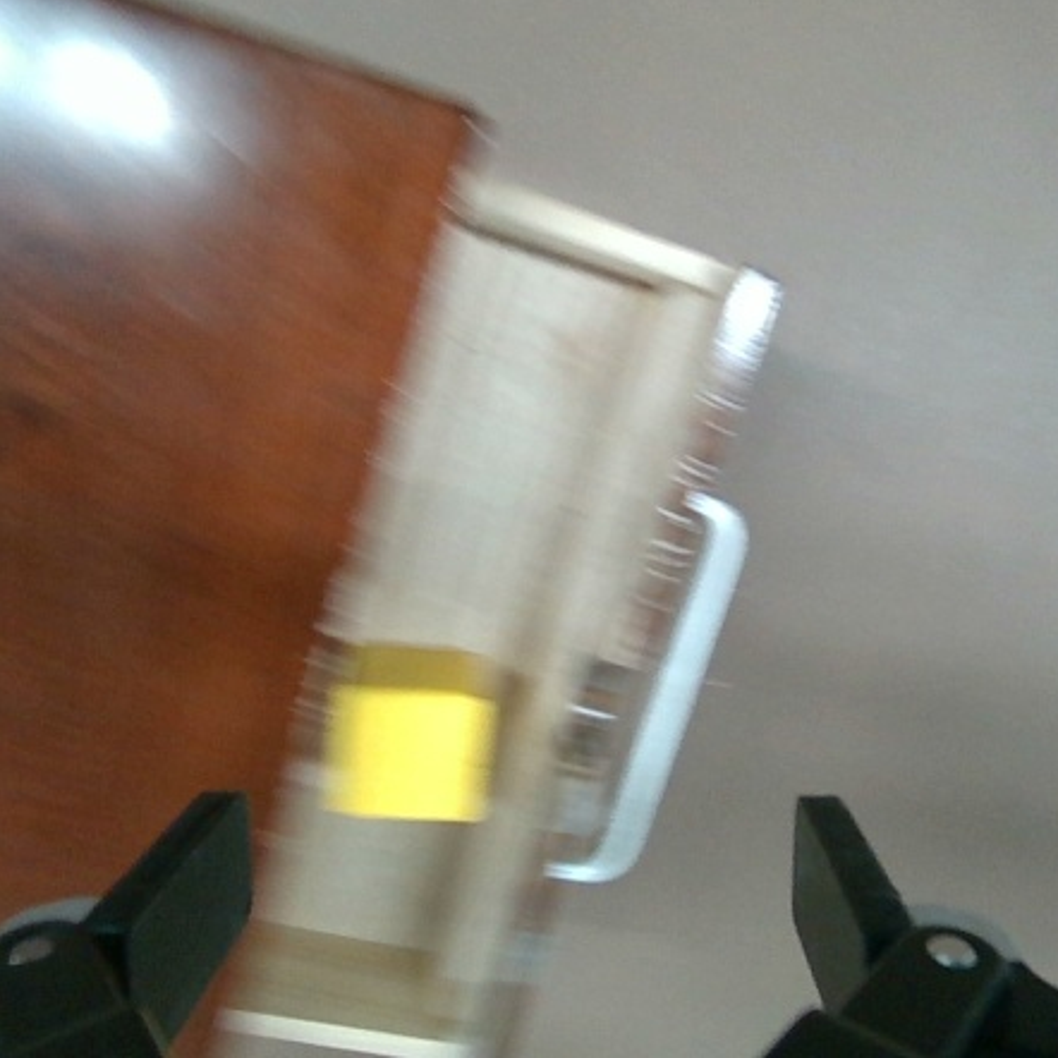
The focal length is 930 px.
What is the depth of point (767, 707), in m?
0.540
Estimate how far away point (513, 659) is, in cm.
38.9
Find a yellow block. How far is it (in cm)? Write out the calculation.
Location: (415, 712)
Edges: (405, 817), (418, 647)
Size in the image = sqrt((418 - 405)**2 + (817 - 647)**2) = 170 px
True size ~ 6.5 cm
Distance = focal length * true size / size in the image = 930 * 6.5 / 170 = 35.6 cm
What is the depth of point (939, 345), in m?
0.508
